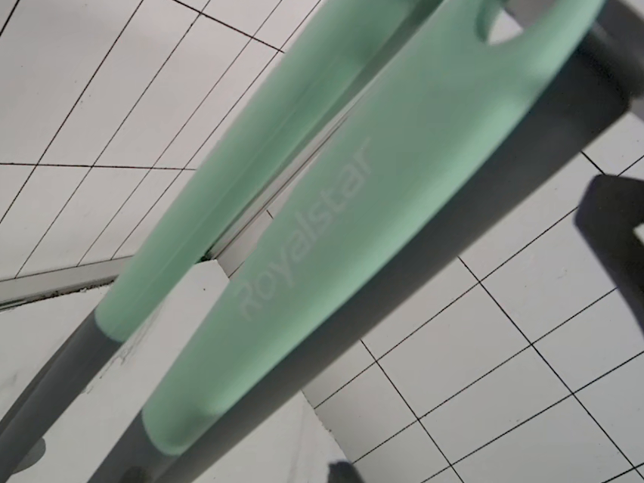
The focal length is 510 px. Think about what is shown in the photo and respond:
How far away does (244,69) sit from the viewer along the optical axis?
18.10 inches

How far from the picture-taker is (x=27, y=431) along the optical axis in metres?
0.125

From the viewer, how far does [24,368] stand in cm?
39.7

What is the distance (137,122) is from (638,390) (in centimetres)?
54.3

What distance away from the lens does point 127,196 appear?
49.7cm

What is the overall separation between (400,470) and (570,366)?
9.07 inches

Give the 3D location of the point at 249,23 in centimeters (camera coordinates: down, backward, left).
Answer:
(-17.3, -41.5, 6.2)

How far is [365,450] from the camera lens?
69.6 centimetres

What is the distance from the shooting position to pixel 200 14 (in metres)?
0.368

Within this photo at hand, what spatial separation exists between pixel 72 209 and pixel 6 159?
0.110 metres

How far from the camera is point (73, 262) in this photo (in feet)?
1.720

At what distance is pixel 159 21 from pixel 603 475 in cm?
59.9

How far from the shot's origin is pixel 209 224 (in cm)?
10.2

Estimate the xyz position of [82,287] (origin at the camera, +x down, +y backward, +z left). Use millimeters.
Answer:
(47, -515, 256)

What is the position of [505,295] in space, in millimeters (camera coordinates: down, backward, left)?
(52, -616, -195)

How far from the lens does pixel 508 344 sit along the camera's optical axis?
2.035ft

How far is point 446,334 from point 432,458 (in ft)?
0.469
